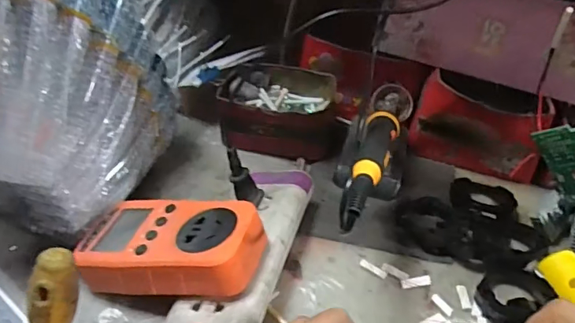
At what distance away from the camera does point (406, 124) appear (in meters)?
0.51

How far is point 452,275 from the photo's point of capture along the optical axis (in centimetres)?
38.2

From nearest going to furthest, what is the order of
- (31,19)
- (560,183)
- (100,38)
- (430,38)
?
(31,19) → (100,38) → (560,183) → (430,38)

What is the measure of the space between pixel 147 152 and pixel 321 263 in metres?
0.18

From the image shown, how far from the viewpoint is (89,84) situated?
0.34 m

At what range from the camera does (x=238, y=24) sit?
24.25 inches

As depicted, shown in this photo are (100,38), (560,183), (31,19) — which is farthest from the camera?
(560,183)

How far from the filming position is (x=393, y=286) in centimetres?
37.0

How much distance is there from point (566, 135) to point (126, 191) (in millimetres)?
357

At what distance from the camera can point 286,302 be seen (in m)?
0.35

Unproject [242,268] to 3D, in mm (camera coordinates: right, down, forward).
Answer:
(-28, 67, 300)

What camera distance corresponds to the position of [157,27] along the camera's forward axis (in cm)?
50.9

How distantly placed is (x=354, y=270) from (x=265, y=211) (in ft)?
0.28

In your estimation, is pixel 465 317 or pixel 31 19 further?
pixel 465 317

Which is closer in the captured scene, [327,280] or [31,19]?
[31,19]

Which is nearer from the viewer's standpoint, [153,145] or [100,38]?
[100,38]

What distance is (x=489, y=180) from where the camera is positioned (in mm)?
479

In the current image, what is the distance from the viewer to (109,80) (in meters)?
0.36

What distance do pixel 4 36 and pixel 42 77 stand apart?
0.109 feet

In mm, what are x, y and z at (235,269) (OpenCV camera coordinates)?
(-32, 66, 294)

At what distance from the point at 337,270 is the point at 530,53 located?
0.26 m

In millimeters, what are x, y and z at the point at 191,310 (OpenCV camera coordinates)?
(-62, 96, 310)

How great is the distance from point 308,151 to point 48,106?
0.24 metres
